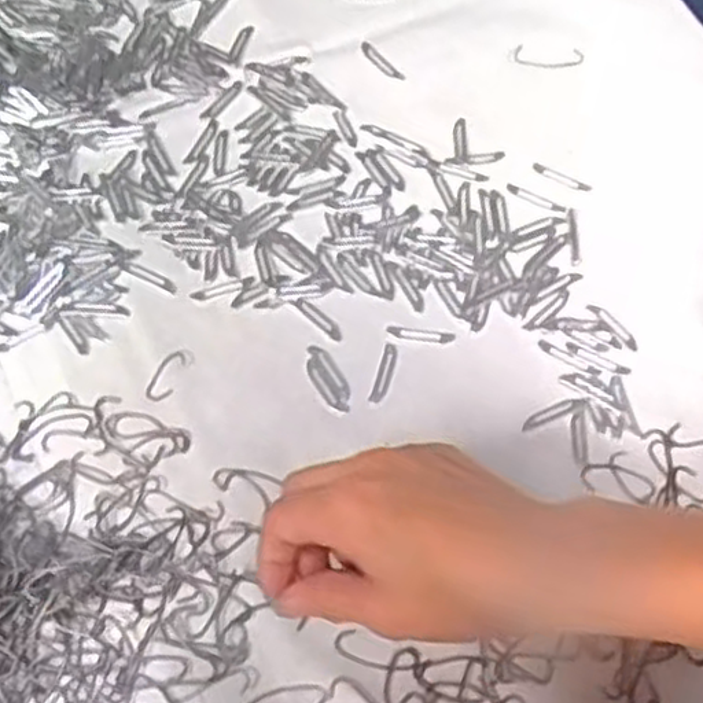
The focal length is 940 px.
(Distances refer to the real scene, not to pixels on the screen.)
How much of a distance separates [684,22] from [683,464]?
0.28 m

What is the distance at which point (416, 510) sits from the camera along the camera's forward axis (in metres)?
0.33

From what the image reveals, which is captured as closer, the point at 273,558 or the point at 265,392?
the point at 273,558

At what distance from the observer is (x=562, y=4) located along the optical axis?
0.58m

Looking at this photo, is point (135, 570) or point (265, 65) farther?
point (265, 65)

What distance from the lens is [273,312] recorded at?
0.48m

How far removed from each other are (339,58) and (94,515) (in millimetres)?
300

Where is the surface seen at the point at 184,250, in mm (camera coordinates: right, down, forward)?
(-89, -54, 498)

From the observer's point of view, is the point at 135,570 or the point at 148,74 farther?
the point at 148,74

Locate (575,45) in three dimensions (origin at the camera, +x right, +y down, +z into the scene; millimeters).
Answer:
(133, -181, 566)

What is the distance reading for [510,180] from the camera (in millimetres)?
524

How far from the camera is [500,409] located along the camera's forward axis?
467 mm

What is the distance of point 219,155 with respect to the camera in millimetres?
527

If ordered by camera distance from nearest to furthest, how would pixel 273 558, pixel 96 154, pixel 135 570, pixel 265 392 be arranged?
pixel 273 558, pixel 135 570, pixel 265 392, pixel 96 154

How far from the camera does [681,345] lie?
483mm

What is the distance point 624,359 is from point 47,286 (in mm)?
298

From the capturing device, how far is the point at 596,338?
0.48 meters

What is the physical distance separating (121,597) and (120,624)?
0.037 ft

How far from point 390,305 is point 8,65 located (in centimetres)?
25.6

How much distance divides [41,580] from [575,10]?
1.455 feet

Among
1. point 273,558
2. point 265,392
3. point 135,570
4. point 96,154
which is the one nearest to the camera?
point 273,558

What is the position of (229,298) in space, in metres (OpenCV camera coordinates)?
(-0.063, -0.028, 0.489)

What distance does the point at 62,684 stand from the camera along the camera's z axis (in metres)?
0.40
